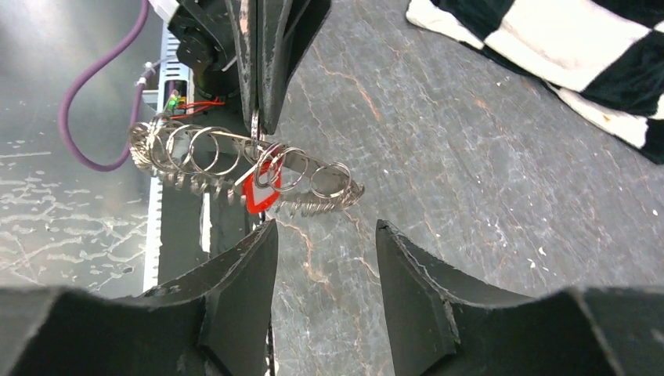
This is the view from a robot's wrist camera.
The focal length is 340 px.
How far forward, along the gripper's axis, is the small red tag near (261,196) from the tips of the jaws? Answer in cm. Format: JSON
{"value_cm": 1.9}
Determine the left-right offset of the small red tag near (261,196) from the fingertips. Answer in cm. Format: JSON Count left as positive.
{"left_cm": 3.2}
